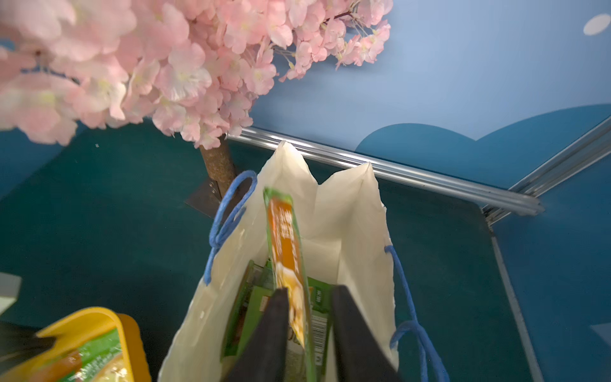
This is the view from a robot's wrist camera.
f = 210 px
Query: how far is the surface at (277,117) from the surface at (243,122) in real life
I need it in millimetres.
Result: 253 millimetres
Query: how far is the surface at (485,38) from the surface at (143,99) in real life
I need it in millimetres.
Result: 473 millimetres
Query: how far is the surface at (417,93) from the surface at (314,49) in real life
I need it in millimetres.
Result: 259 millimetres
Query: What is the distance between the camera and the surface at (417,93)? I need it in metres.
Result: 0.428 metres
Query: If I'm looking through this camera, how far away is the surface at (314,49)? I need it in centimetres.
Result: 27.9 centimetres
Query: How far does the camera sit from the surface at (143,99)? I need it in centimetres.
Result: 15.1 centimetres
